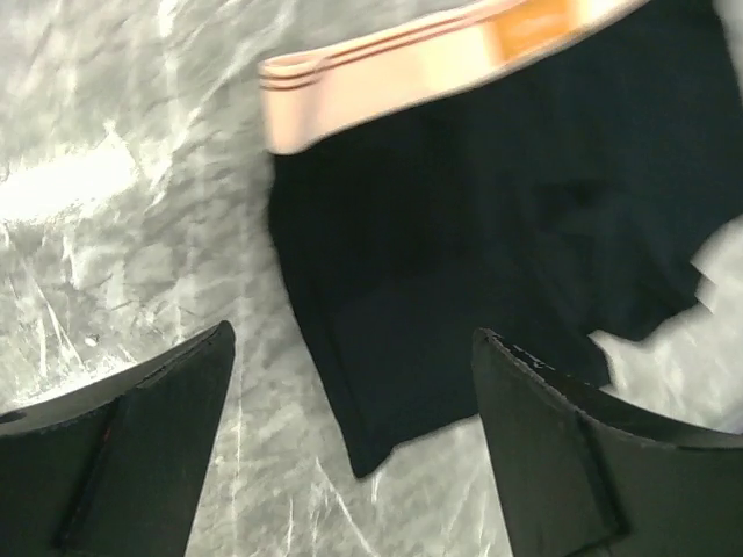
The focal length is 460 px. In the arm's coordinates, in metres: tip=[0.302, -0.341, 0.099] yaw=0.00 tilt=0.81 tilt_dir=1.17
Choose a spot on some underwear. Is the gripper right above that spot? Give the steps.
Underwear: at (517, 168)
Going straight down, the gripper lands at: (297, 294)
Error right in the image ≈ 0.122 m
Error up in the image ≈ 0.064 m
Image right, in the arm's axes = (cos(yaw), sin(yaw)) = (cos(0.00), sin(0.00)) = (1.000, 0.000)
Image up, in the arm's axes = (-sin(yaw), cos(yaw)) = (0.000, 1.000)
Move = error right × image right + error up × image up = 0.122 × (1.000, 0.000) + 0.064 × (0.000, 1.000) = (0.122, 0.064) m
Target = tip + move = (0.302, -0.341) + (0.122, 0.064) = (0.424, -0.277) m
Distance to move = √(0.122² + 0.064²) = 0.138 m
Lined up (within 0.02 m)? 0.138 ≥ 0.02, so no
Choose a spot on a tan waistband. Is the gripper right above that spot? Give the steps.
Tan waistband: at (320, 92)
Going straight down, the gripper lands at: (297, 294)
Error right in the image ≈ 0.008 m
Error up in the image ≈ 0.092 m
Image right, in the arm's axes = (cos(yaw), sin(yaw)) = (cos(0.00), sin(0.00)) = (1.000, 0.000)
Image up, in the arm's axes = (-sin(yaw), cos(yaw)) = (0.000, 1.000)
Move = error right × image right + error up × image up = 0.008 × (1.000, 0.000) + 0.092 × (0.000, 1.000) = (0.008, 0.092) m
Target = tip + move = (0.302, -0.341) + (0.008, 0.092) = (0.310, -0.249) m
Distance to move = √(0.008² + 0.092²) = 0.092 m
Lined up (within 0.02 m)? 0.092 ≥ 0.02, so no
